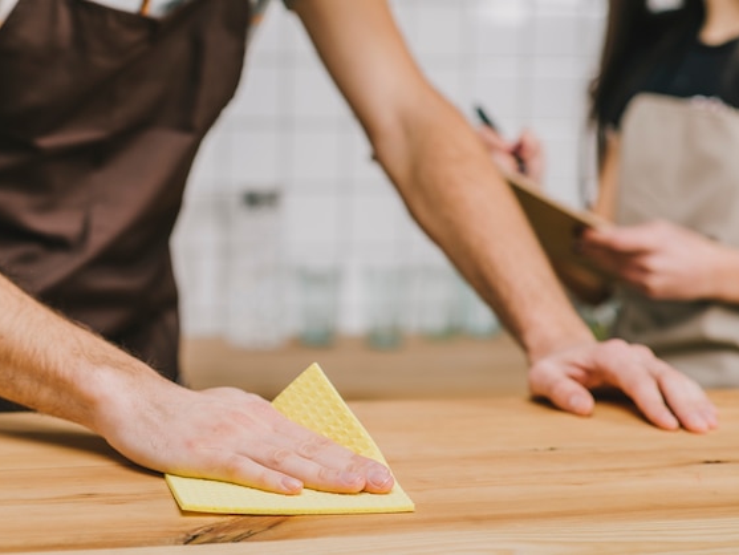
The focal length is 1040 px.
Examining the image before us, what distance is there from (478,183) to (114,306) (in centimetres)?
45

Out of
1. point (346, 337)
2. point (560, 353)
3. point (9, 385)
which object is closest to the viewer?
point (9, 385)

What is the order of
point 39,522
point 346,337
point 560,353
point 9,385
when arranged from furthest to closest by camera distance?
point 346,337
point 560,353
point 9,385
point 39,522

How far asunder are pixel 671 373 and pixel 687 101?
691 mm

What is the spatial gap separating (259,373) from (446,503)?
1.36 metres

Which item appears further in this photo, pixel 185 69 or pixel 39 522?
pixel 185 69

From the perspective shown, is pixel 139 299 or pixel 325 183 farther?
pixel 325 183

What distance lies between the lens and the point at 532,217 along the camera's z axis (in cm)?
142

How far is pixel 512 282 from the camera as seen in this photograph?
1143mm

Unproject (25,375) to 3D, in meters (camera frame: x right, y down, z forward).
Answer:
(-0.27, 0.08, 0.82)

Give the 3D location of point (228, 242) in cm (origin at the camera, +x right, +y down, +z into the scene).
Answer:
(-31, -8, 231)

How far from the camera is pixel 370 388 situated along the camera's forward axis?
2029mm

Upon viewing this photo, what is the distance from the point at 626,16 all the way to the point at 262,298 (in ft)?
3.20

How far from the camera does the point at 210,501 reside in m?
0.69

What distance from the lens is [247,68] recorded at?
231 centimetres

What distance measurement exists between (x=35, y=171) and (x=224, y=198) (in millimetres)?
1185

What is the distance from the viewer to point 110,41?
44.0 inches

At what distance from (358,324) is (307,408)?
5.27 feet

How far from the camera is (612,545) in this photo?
25.3 inches

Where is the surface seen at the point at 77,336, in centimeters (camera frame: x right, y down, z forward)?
(-23, 5, 82)

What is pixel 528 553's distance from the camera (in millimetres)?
627

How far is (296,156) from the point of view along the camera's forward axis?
235 cm

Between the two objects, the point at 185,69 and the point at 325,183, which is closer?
the point at 185,69
